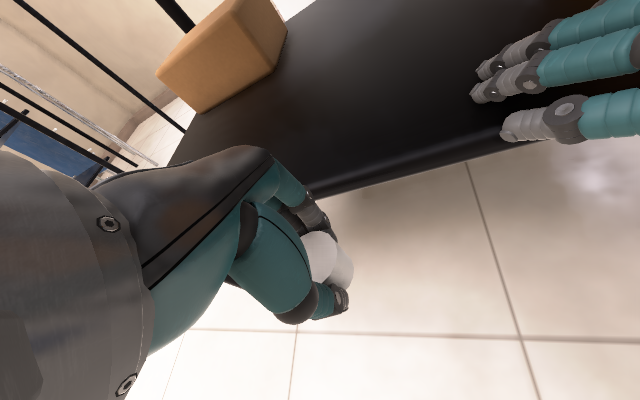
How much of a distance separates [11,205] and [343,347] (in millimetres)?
568

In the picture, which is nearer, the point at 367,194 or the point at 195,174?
the point at 195,174

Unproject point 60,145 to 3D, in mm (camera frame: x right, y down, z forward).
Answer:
(-1646, -346, 1597)

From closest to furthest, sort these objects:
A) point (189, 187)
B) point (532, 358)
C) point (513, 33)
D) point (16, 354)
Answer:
point (16, 354) < point (189, 187) < point (513, 33) < point (532, 358)

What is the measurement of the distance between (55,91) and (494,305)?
3855 millimetres

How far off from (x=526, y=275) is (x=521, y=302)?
0.151ft

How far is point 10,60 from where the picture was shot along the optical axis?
2311mm

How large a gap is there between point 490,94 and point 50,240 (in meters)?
0.214

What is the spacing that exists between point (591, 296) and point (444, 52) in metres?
0.416

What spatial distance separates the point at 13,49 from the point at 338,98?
3756 mm

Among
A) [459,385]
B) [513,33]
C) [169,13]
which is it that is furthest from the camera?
[169,13]

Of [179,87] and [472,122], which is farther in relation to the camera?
[179,87]

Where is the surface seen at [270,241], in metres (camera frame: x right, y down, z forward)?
(-0.018, 0.015, 0.089)

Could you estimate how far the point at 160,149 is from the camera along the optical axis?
200.9cm

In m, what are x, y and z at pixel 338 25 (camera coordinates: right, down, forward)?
(0.031, -0.288, 0.415)

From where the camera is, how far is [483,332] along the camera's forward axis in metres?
0.410

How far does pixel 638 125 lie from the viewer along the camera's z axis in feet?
0.327

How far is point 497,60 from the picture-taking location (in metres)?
0.170

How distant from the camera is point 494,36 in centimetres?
21.8

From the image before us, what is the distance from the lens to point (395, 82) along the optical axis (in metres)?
0.256

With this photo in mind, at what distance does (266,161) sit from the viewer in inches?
4.84

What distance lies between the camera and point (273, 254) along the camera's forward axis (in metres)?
0.090
